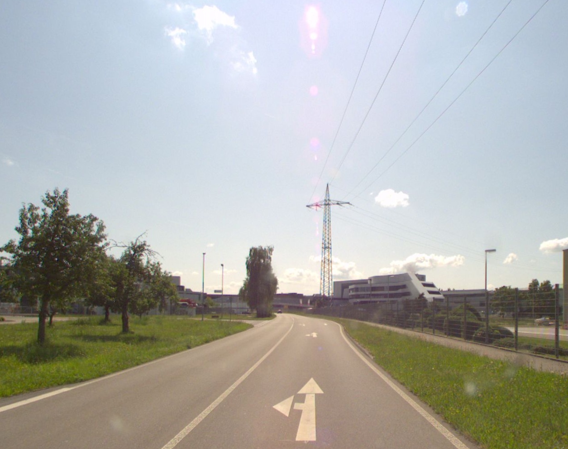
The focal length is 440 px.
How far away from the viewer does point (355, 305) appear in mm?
61843

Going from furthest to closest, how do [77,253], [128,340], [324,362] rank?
[128,340]
[77,253]
[324,362]

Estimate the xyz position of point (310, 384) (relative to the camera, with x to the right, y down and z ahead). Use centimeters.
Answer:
(56, 323, 856)

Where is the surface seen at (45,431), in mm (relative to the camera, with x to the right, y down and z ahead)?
(-3149, 2696, 5654)

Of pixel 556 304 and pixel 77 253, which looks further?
pixel 77 253

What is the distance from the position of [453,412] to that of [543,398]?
5.24 ft

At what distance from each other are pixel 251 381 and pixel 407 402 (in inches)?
149

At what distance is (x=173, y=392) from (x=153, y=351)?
7359 millimetres

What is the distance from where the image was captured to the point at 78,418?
6307 millimetres

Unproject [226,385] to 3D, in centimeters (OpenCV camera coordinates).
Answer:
(-118, 329, 878)

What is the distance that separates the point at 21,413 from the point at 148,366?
5.77 meters

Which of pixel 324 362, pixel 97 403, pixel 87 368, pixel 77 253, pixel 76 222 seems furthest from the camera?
pixel 76 222

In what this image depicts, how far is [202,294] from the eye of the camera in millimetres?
52674

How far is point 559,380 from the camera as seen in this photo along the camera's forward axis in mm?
6998

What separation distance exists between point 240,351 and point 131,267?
11209 millimetres

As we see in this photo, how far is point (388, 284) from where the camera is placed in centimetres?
6643

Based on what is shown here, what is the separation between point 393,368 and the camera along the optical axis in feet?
33.4

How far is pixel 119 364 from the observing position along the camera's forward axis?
40.2ft

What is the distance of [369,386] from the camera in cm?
824

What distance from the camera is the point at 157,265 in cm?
2568

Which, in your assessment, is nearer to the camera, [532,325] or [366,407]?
[366,407]

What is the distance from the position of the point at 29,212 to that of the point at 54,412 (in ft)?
41.3

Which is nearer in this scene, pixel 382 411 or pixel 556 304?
pixel 382 411
